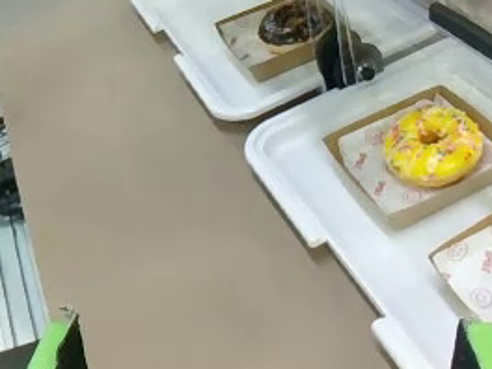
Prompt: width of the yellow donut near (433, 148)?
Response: Around 9.5 cm.

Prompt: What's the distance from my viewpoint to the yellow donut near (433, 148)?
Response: Around 60.3 cm.

